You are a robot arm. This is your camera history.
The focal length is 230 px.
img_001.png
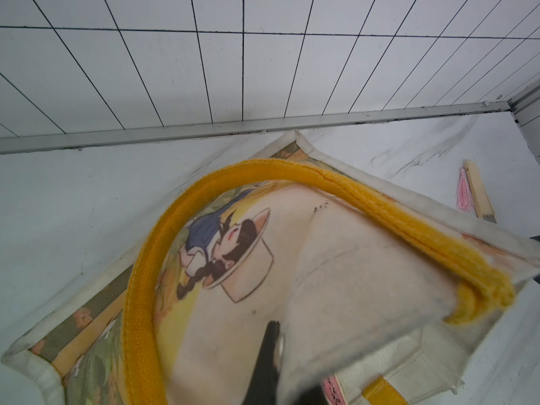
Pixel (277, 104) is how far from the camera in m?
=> 0.380 m
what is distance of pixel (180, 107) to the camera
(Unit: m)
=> 0.349 m
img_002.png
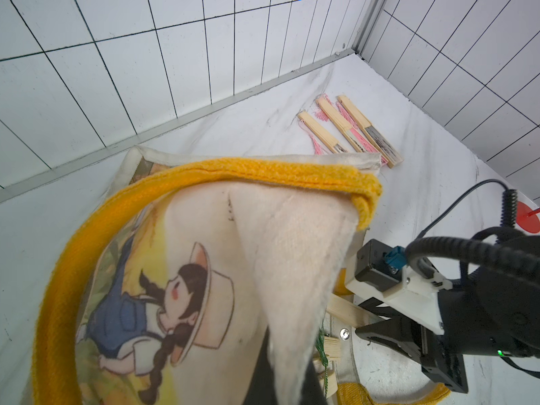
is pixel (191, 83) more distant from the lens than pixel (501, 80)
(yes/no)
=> No
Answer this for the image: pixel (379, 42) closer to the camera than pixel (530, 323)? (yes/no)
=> No
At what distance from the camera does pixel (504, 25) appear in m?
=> 0.449 m
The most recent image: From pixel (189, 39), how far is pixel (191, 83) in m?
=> 0.069 m
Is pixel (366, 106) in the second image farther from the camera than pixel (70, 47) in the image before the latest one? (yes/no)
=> Yes
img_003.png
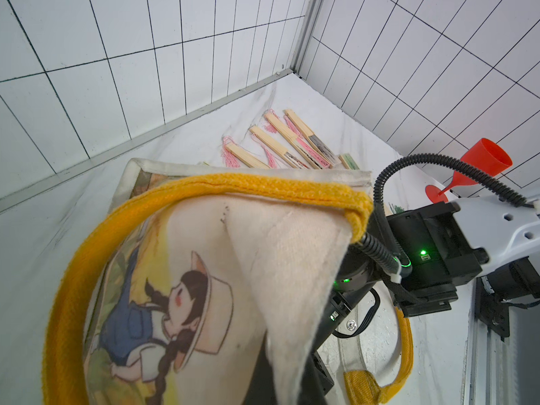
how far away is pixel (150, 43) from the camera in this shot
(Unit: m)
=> 0.387 m
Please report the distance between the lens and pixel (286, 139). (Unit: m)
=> 0.559 m
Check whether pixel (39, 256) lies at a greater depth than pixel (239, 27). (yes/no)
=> No
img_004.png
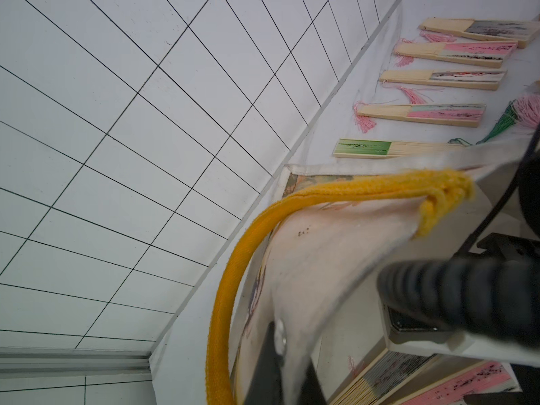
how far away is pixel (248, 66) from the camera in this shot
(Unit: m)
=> 0.451 m
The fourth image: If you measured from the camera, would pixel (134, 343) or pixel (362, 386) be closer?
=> Pixel (362, 386)
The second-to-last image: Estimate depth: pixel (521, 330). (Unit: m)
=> 0.454 m
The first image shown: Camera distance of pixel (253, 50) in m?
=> 0.289 m
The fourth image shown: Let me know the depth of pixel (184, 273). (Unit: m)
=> 0.538 m
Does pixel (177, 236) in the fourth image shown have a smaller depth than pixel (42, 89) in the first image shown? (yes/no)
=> No
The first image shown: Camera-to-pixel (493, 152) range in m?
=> 0.444 m
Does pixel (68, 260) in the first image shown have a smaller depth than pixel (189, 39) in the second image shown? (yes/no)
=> Yes
